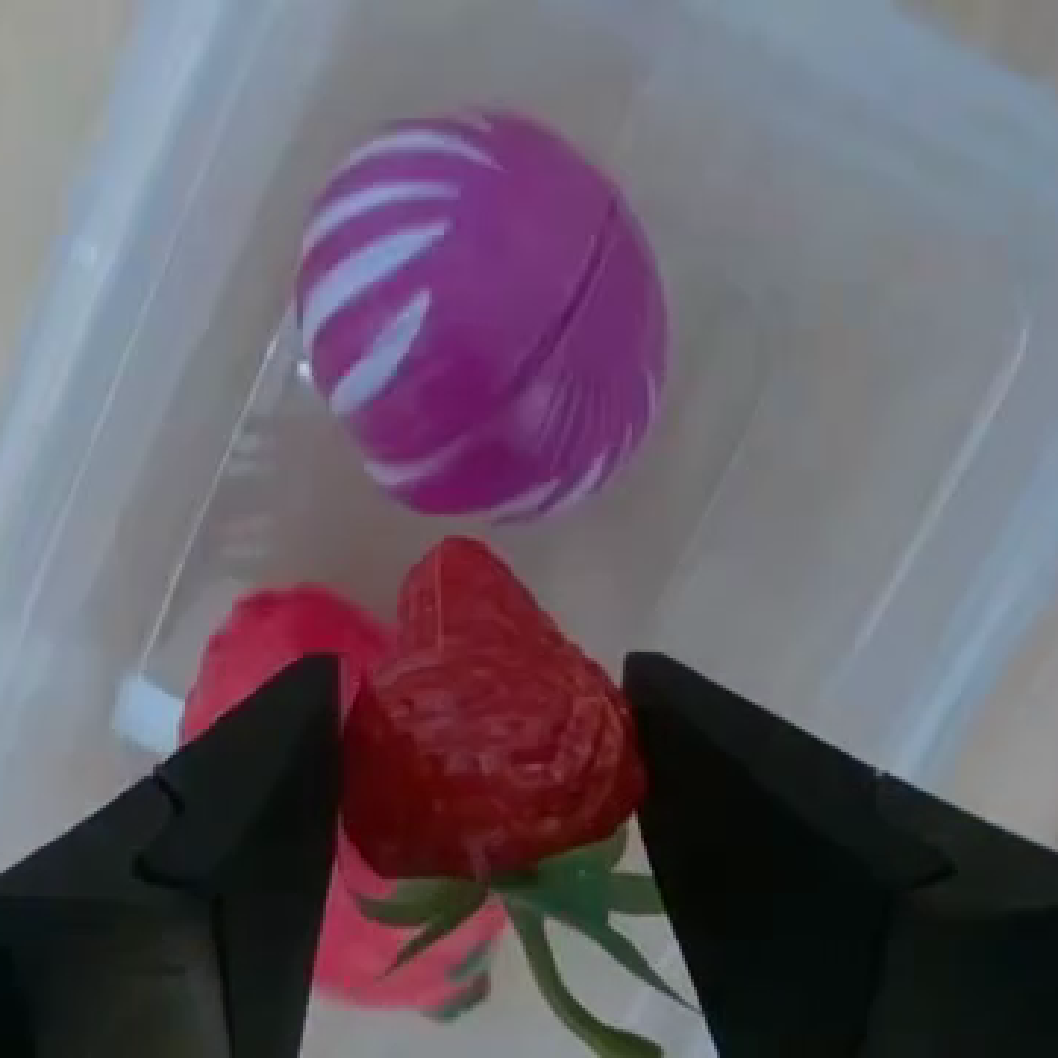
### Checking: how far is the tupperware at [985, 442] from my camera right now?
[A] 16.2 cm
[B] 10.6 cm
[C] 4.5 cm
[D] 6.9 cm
[A]

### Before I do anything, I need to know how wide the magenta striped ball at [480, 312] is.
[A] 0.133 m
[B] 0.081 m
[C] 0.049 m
[C]

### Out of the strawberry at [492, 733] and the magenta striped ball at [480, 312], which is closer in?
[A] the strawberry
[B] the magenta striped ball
[A]

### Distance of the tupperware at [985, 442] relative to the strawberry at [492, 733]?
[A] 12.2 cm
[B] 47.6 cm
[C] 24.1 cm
[A]

